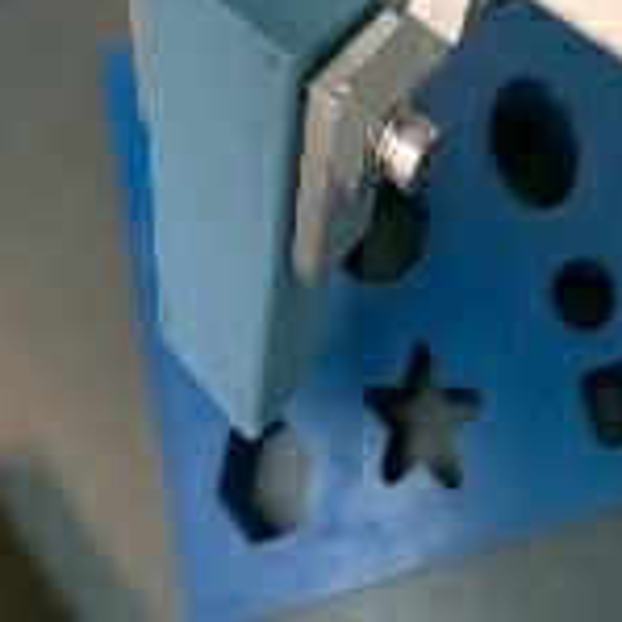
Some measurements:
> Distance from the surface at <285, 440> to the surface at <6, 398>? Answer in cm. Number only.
18.2
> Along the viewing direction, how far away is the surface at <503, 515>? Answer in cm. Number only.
26.3
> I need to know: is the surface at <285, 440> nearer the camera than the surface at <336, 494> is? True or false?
false
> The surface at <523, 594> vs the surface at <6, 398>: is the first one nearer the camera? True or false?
true
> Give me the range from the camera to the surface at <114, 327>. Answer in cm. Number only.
37.2
